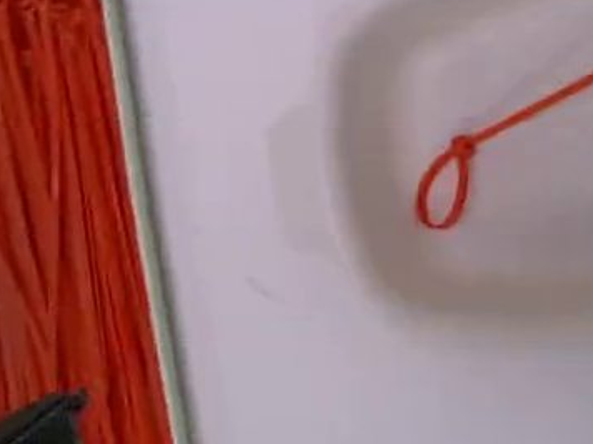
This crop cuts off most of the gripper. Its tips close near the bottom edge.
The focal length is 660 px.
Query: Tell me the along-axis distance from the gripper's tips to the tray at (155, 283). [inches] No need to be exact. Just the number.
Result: 8
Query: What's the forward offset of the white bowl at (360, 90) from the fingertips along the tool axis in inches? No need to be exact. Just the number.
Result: 8
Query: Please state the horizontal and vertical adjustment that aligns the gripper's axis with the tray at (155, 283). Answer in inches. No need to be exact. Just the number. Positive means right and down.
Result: [-5, 5]
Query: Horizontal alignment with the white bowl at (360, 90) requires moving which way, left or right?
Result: left
